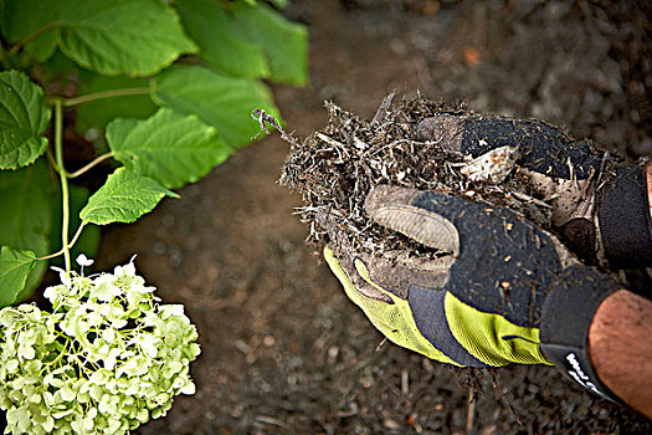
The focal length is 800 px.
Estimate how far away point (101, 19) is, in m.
0.74
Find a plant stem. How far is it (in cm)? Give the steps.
Pixel: (62, 180)
Endpoints: (57, 100), (68, 271)
Size in pixels = √((68 − 57)² + (271 − 100)²) = 171 px
Actual size ≈ 15.5 cm
Depth = focal length × actual size / size in pixels = 800 × 15.5 / 171 = 72.5 cm
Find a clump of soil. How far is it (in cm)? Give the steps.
Pixel: (388, 162)
Endpoints: (283, 169), (529, 184)
Size in pixels = √((529 − 283)² + (184 − 169)²) = 246 px
Actual size ≈ 18.5 cm
Depth = focal length × actual size / size in pixels = 800 × 18.5 / 246 = 60.2 cm
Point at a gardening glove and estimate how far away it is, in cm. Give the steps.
Pixel: (473, 286)
Endpoints: (334, 236), (588, 326)
Size in pixels = √((588 − 334)² + (326 − 236)²) = 269 px
Actual size ≈ 18.3 cm
Depth = focal length × actual size / size in pixels = 800 × 18.3 / 269 = 54.4 cm
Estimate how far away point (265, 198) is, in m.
0.98
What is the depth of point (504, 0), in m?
1.01
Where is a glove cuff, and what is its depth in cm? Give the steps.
Pixel: (575, 325)
Endpoints: (575, 380), (576, 266)
Size in pixels = √((576 − 575)² + (380 − 266)²) = 114 px
Actual size ≈ 7.4 cm
Depth = focal length × actual size / size in pixels = 800 × 7.4 / 114 = 51.9 cm
